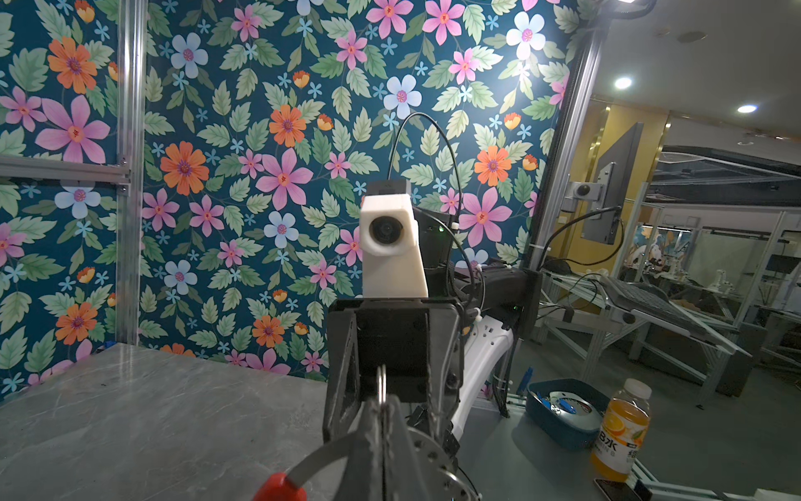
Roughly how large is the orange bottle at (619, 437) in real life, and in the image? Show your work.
Actual span ≈ 19.9 cm
Edges: (605, 477), (640, 382)
Span in pixels = sqrt((640 - 605)^2 + (477 - 382)^2) = 101 px
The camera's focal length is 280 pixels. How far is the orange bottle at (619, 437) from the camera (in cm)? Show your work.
Depth = focal length * actual span / span in pixels = 280 * 19.9 / 101 = 55.2 cm
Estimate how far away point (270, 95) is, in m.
0.663
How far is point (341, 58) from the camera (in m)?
0.648
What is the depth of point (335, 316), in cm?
19.8
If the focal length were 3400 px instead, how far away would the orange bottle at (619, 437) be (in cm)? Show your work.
Depth = focal length * actual span / span in pixels = 3400 * 19.9 / 101 = 669.9 cm
